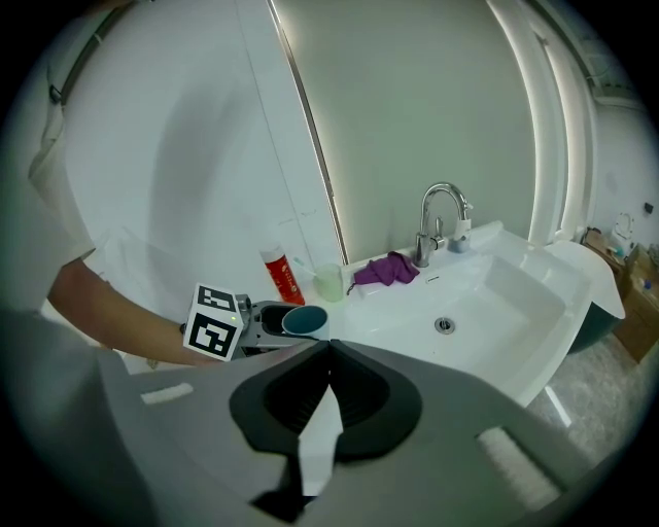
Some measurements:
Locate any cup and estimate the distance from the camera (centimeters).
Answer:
(305, 320), 28.0 cm
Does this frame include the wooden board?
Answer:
no
